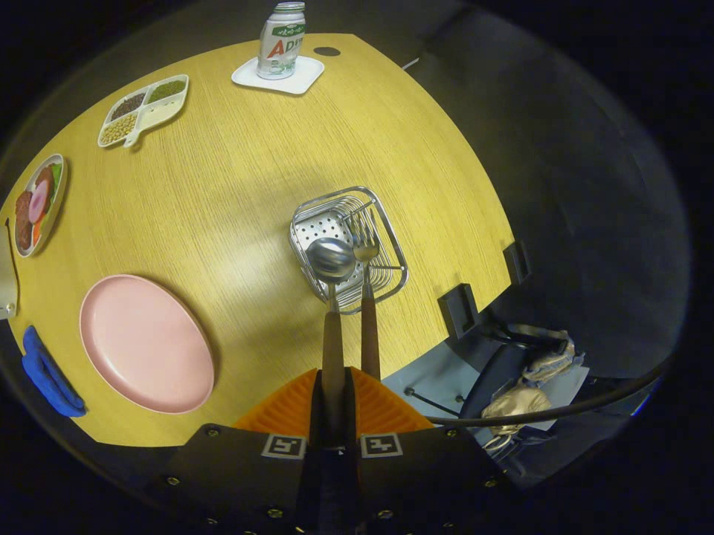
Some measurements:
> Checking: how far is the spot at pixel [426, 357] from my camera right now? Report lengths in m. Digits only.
1.240
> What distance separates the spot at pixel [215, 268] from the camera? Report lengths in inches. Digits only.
9.7
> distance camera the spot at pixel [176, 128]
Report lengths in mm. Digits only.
223
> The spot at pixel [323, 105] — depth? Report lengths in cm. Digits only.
29.8
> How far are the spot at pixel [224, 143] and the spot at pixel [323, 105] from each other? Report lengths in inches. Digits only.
6.5
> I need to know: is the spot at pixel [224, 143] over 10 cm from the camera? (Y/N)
Y
